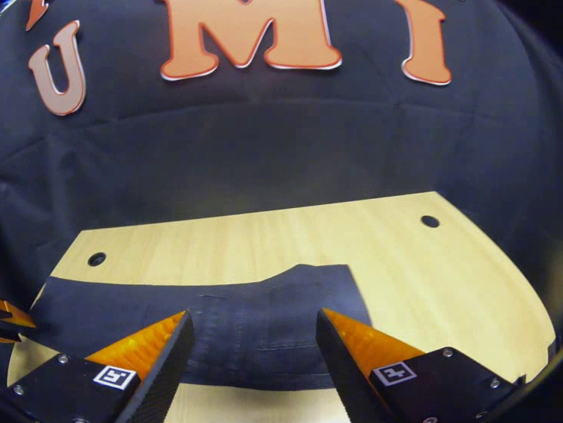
### How much distance separates the camera from the black cloth booth wall at pixel (255, 146)?
[A] 50 centimeters [B] 107 centimeters
[A] 50 centimeters

### How much distance separates the camera from the point at (327, 389)?
[A] 23 centimeters [B] 62 centimeters [C] 38 centimeters [D] 14 centimeters
[A] 23 centimeters

### How much distance separates the camera from the point at (143, 53)?
[A] 33 centimeters [B] 16 centimeters
[A] 33 centimeters

### How much distance separates the camera from the pale wooden table at pixel (445, 276)?
[A] 39 centimeters [B] 20 centimeters [C] 10 centimeters
[A] 39 centimeters

### How much distance separates the camera from the point at (315, 134)?
[A] 33 centimeters [B] 74 centimeters [C] 50 centimeters [D] 22 centimeters
[C] 50 centimeters

### How much distance separates the camera from the point at (168, 183)?
[A] 54 centimeters [B] 116 centimeters [C] 11 centimeters [D] 25 centimeters
[A] 54 centimeters

### Could you check if the flat dark denim jeans at pixel (255, 329) is closer to the camera than 14 centimeters?
[A] No [B] Yes
[A] No

